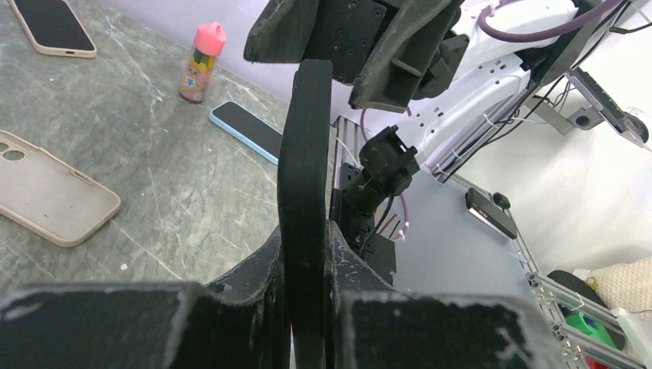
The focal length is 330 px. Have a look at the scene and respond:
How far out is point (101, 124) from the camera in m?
0.44

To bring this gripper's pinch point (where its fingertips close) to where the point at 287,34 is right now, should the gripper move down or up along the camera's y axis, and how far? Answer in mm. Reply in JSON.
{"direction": "up", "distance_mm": 92}

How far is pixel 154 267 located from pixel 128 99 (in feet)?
0.93

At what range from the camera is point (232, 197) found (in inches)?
18.34

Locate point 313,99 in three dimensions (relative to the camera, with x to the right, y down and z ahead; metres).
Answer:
(-0.003, -0.023, 0.088)

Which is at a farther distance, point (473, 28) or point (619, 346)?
point (619, 346)

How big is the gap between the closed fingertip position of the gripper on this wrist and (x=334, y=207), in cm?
40.5

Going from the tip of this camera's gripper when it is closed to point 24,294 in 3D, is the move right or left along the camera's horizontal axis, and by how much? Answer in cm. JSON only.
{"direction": "left", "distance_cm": 2.6}

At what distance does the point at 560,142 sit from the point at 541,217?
13.67 inches

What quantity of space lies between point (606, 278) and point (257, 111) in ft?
4.95

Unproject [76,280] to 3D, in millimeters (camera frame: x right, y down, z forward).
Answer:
(-229, 87, 303)

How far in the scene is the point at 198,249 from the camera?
0.39m

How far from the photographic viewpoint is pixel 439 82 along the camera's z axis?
0.32 metres

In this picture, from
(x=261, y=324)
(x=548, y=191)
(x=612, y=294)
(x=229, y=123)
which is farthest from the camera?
(x=612, y=294)

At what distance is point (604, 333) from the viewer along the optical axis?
0.76m

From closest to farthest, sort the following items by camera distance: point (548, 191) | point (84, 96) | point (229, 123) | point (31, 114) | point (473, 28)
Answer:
point (473, 28) < point (31, 114) < point (84, 96) < point (229, 123) < point (548, 191)

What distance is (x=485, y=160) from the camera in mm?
1020

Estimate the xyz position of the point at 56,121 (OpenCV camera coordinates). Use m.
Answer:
(-0.331, -0.081, 0.405)

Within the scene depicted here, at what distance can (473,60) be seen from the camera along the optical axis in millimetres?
368

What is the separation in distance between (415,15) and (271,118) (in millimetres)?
524

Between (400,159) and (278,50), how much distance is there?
0.35 metres

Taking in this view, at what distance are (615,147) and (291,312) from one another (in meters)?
1.29

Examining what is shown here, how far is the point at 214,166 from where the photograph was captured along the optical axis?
1.607ft

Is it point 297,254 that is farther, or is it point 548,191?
point 548,191

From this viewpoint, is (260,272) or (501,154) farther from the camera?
(501,154)

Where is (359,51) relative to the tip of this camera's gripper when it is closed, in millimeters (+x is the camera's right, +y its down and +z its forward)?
(27, -100, 53)

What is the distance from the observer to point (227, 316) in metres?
0.04
